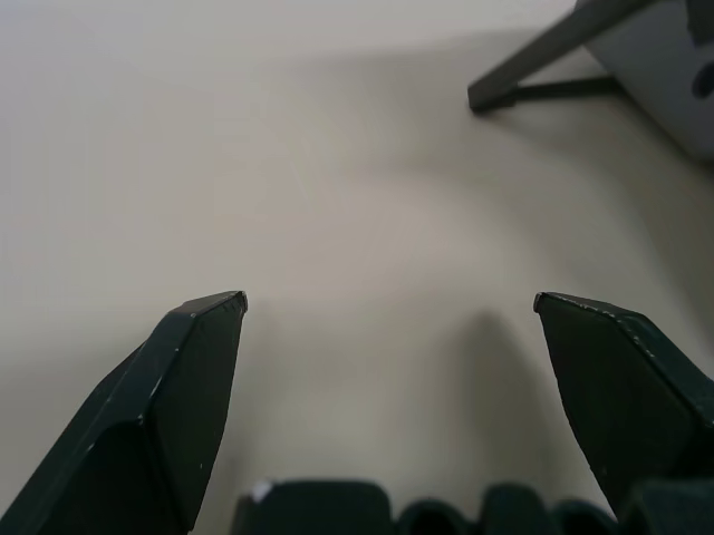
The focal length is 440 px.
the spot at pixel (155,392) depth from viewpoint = 6.0 cm
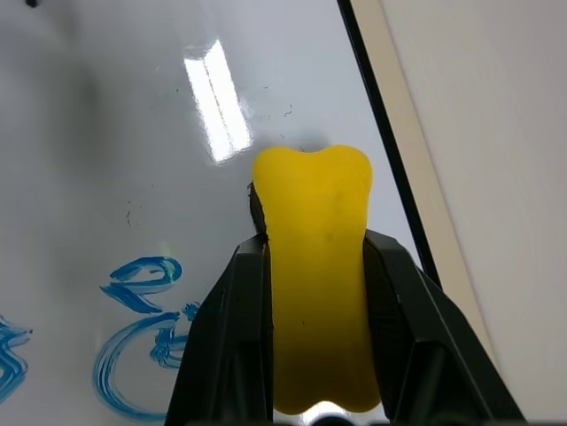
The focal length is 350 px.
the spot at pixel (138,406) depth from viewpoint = 10.5 cm
